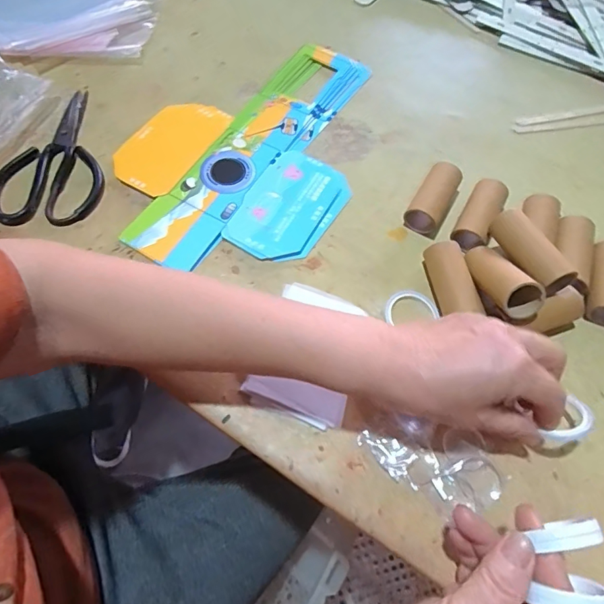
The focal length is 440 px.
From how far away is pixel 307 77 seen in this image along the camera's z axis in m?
0.525

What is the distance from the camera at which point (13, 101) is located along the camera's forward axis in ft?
1.449

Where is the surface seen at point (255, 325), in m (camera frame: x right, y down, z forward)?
(-0.031, 0.013, 0.282)

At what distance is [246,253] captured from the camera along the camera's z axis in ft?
1.335

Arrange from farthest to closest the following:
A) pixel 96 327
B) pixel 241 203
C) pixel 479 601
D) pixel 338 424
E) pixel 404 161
pixel 404 161 > pixel 241 203 > pixel 338 424 > pixel 96 327 > pixel 479 601

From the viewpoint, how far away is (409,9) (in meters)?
0.597

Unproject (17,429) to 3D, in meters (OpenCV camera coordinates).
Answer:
(-0.292, 0.127, 0.454)

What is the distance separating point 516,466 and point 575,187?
302 mm

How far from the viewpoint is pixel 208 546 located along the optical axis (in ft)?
1.610

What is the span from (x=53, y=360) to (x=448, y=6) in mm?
675

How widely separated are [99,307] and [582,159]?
51.6cm

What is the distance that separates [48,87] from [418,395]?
19.37 inches

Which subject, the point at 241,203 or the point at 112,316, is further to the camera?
the point at 241,203

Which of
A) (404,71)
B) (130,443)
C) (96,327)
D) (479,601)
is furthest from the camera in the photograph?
(130,443)

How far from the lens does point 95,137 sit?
45.7cm

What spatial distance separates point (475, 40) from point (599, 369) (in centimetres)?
44.8

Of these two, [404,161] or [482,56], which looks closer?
[404,161]

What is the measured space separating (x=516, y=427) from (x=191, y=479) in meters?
0.396

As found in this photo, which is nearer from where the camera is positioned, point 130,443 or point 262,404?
point 262,404

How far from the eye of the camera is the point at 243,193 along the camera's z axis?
0.428 metres

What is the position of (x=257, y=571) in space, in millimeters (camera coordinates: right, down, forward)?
(-49, 282, 508)

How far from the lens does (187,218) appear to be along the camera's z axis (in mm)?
409

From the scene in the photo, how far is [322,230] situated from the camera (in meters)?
0.422
